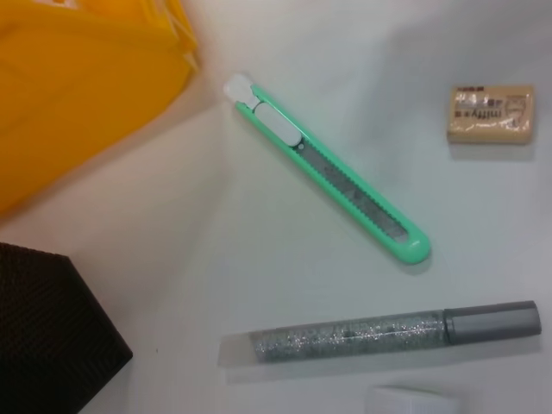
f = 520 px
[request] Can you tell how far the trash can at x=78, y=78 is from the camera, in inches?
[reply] Around 9.2 in.
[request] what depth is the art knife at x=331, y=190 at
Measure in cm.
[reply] Around 23.6 cm.
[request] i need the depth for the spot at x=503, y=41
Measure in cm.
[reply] Around 23.4 cm.
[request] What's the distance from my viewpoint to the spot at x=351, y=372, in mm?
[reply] Around 222 mm.
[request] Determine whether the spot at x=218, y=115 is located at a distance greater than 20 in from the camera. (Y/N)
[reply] N.
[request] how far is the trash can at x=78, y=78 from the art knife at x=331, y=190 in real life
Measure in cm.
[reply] Around 12.3 cm.
